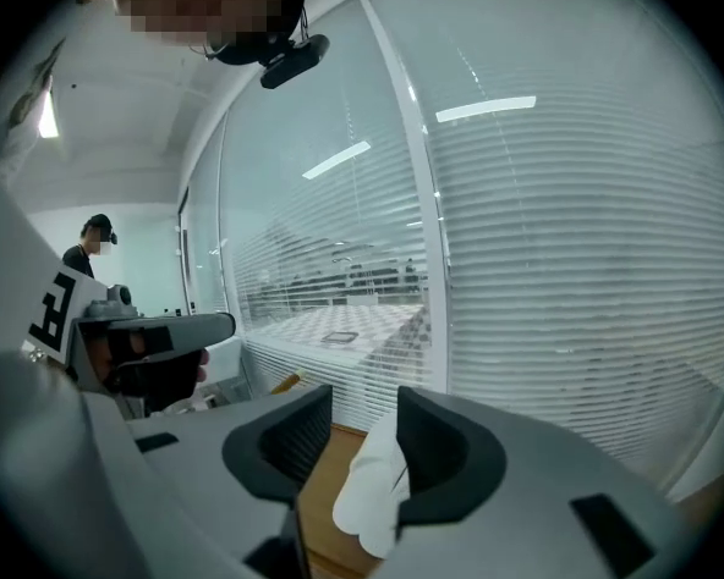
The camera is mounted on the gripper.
proximity winner the point at (x=368, y=222) vs the point at (x=417, y=198) ... point at (x=417, y=198)
farther item, the point at (x=371, y=264) vs the point at (x=325, y=360) ... point at (x=325, y=360)
estimated depth of the point at (x=272, y=226) (centimetres) ... 61.7
the point at (x=212, y=180) z distance from camera (centimetres) ... 92.6
measured depth of the point at (x=503, y=316) (centimetres) ... 29.7
measured distance the point at (x=212, y=180) to the point at (x=371, y=264) (centimetres) ... 130.8
